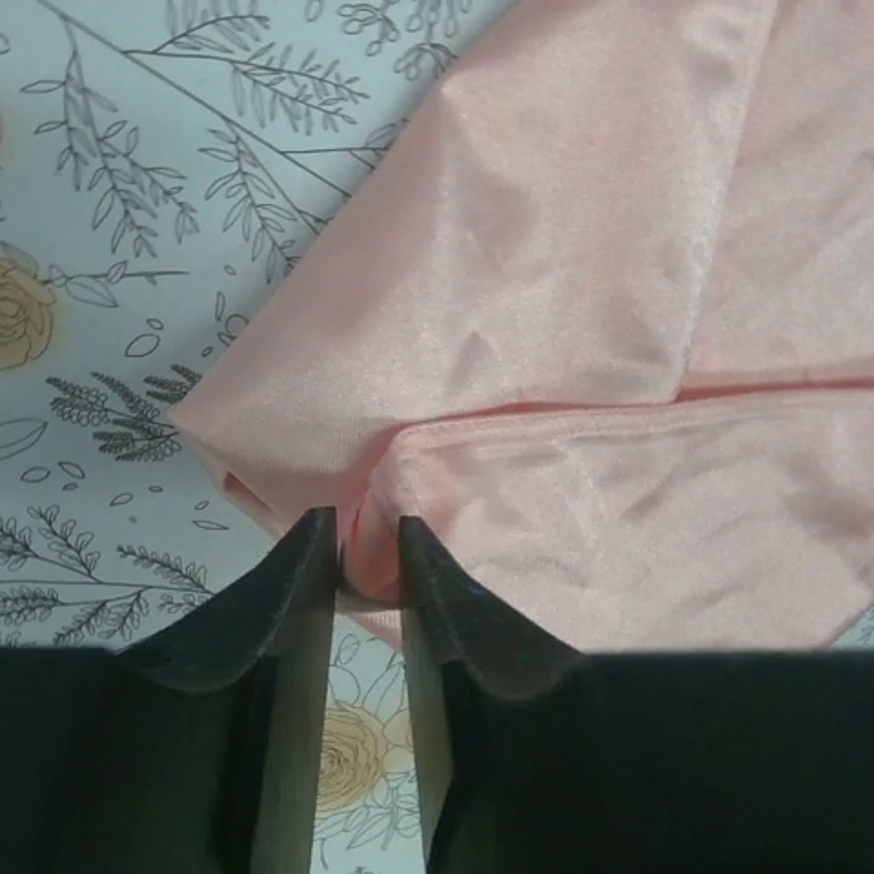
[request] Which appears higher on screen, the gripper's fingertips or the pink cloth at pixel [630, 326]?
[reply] The pink cloth at pixel [630, 326].
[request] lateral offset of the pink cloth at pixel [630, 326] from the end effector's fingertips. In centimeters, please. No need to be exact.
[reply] Right by 7 cm.
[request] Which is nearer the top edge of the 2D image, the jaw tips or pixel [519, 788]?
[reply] The jaw tips.
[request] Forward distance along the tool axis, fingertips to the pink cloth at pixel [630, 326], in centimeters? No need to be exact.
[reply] 7 cm.
